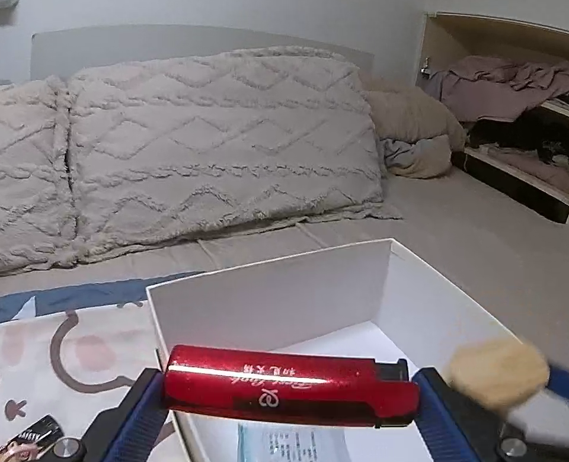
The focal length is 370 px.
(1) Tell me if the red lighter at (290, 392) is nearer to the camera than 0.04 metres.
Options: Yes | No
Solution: No
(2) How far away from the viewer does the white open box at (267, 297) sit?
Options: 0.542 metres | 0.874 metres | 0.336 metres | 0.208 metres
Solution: 0.336 metres
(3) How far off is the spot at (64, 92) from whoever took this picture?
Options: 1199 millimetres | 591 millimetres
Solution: 591 millimetres
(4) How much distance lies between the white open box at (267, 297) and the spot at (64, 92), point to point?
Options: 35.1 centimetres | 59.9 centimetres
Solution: 59.9 centimetres
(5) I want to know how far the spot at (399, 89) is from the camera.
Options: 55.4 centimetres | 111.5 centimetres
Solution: 111.5 centimetres
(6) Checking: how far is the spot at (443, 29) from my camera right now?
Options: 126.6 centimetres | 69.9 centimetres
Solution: 126.6 centimetres
